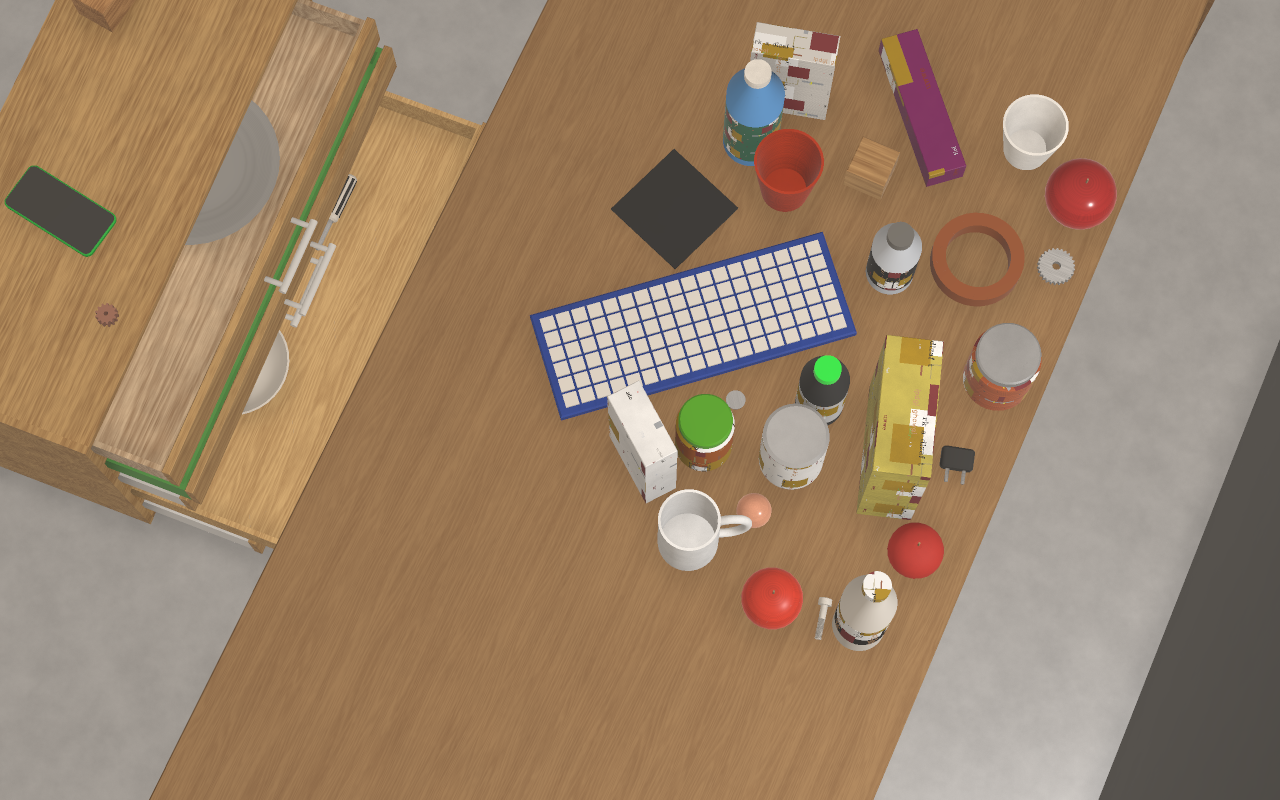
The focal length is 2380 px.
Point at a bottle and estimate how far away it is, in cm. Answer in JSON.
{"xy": [864, 611], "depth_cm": 252.0}
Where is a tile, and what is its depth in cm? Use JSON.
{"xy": [674, 208], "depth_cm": 281.8}
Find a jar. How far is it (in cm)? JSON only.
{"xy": [704, 432], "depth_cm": 263.3}
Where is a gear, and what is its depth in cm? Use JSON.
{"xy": [1056, 259], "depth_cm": 279.6}
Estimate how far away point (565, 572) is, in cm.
270.6
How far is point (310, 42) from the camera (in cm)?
347.5
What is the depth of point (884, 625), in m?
2.549
